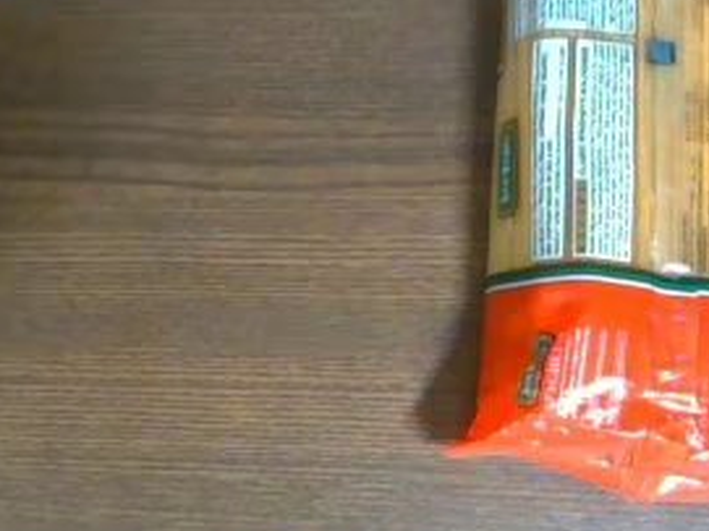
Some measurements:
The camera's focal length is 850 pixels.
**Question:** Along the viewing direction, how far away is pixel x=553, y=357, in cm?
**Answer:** Depth: 27.3 centimetres.

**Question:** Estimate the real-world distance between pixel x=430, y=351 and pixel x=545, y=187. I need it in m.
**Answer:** Estimated: 0.068 metres.

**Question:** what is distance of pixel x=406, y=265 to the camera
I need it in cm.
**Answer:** About 31.1 centimetres from the camera.

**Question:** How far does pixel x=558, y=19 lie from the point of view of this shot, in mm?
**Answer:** Looks like 298 millimetres.

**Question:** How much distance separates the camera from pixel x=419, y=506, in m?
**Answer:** I'd estimate 0.296 metres.

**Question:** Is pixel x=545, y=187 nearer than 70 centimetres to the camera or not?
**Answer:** Yes

